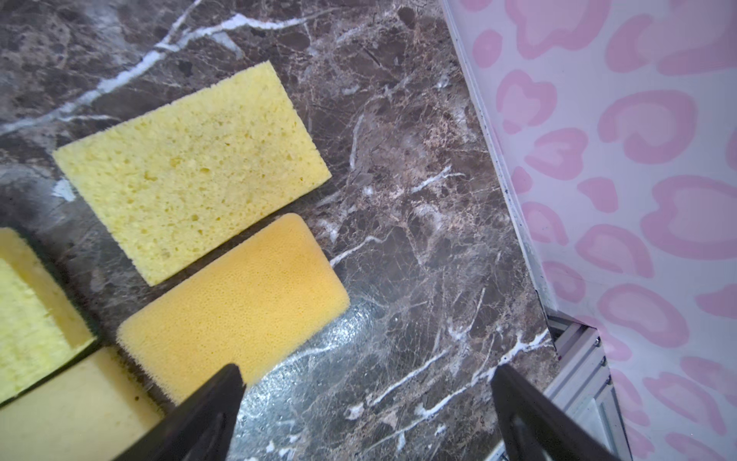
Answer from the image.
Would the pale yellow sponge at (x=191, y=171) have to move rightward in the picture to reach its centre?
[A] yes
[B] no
[A] yes
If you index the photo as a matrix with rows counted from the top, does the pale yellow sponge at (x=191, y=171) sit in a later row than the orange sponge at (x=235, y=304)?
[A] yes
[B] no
[B] no
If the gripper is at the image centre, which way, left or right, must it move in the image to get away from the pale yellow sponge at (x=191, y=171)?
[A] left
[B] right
[B] right
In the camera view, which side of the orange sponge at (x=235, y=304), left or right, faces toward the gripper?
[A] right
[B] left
[A] right
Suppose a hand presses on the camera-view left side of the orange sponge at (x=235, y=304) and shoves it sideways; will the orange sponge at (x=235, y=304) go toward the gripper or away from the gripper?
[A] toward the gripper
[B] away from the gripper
[A] toward the gripper
